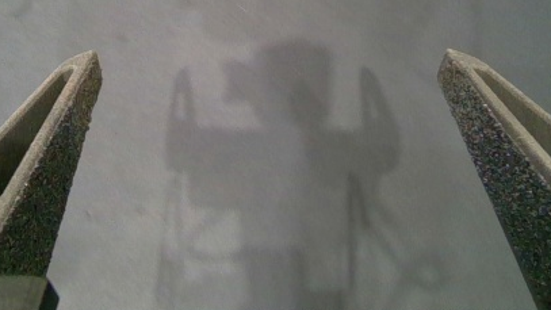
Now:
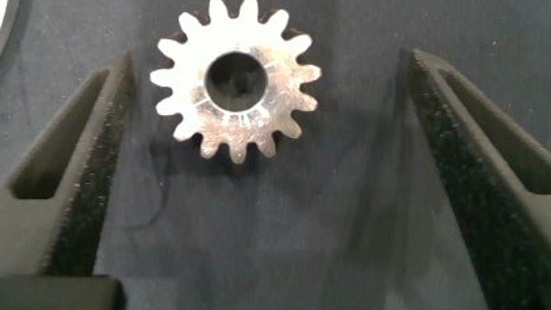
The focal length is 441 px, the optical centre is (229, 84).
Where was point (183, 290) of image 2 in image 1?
[54, 41]
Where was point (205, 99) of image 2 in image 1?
out of view
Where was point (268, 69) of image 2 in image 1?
out of view
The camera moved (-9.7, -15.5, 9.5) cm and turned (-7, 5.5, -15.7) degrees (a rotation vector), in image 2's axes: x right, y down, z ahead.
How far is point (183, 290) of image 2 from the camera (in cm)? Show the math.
In image 1: (54, 41)
Lens distortion: small
Corrected for the turn = (54, 41) rotated by (7, -5.5, 15.7) degrees = (25, -72)
Disparity in y = -72 − 290 = -362 px
Pixels from centre = -72 − 84 = -156 px
Depth = (focal length × move down − pixels from centre × move ahead) / disparity = (441 × (-15.5) − (-156) × 9.5) / (-362) = (-6835.5 − (-1482)) / (-362) = -5353.5 / (-362) = 14.8 cm
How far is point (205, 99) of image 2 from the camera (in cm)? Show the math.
In image 1: out of view, so can't triangulate
Depth by eye ≈ 10.8 cm
